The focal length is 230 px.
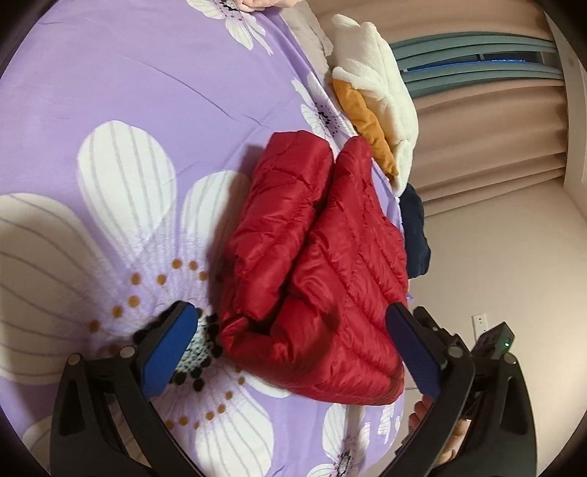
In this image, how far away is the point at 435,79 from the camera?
96.6cm

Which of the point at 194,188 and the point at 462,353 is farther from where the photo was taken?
the point at 194,188

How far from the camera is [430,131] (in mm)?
1121

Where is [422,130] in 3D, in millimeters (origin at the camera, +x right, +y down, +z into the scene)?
(793, -688, 1141)

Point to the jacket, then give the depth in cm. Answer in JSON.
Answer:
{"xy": [323, 264], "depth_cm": 12.6}

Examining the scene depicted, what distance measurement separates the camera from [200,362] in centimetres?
10.7

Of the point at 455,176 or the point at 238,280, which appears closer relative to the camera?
the point at 238,280

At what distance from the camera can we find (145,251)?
0.342ft

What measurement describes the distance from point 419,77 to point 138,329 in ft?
5.440

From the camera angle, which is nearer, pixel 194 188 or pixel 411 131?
pixel 194 188

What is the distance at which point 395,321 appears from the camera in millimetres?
96

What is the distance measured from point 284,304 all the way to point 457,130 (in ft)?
5.156

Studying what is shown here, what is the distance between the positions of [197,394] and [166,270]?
7.3cm

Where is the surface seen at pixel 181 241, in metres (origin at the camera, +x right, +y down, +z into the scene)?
(-0.069, 0.000, 0.126)

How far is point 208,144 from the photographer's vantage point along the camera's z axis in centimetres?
16.6

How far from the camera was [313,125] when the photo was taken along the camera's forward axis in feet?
1.294

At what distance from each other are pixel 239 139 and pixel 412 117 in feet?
1.814

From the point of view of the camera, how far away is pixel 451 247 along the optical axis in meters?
1.303
